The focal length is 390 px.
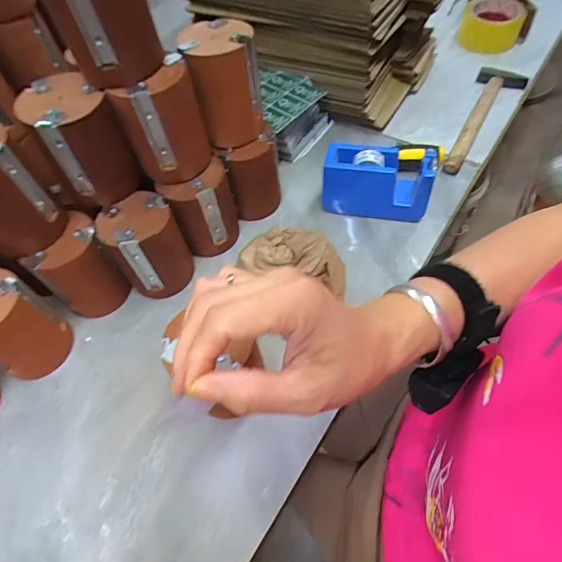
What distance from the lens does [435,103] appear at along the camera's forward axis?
63.4cm

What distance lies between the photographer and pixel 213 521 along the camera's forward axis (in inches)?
13.41

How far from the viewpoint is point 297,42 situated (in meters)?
0.541

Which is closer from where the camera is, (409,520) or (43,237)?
(409,520)

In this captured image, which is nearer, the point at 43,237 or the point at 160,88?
the point at 160,88

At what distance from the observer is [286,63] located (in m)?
0.562

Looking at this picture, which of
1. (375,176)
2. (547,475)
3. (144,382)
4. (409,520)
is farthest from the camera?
(375,176)

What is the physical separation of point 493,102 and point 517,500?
0.590 m

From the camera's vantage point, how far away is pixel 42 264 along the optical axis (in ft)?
1.263

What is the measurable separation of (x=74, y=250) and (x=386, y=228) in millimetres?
364

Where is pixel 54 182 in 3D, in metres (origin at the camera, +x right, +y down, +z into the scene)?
(-0.259, -0.111, 0.458)

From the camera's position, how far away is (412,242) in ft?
1.622

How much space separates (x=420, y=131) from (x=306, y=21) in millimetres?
229

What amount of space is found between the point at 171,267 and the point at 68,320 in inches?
5.65

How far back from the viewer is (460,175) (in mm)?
543

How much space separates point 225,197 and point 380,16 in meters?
0.286

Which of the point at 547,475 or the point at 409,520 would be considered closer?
the point at 547,475

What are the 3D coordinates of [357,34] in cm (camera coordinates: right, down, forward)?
(9.3, -29.8, 49.4)

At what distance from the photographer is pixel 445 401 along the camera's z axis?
0.942 feet

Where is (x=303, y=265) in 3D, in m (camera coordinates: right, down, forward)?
(0.026, -0.017, 0.462)

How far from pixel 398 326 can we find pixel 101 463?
0.313 meters

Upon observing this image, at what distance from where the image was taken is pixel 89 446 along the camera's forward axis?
1.246 feet

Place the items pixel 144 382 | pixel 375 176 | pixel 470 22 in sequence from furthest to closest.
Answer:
pixel 470 22 → pixel 375 176 → pixel 144 382
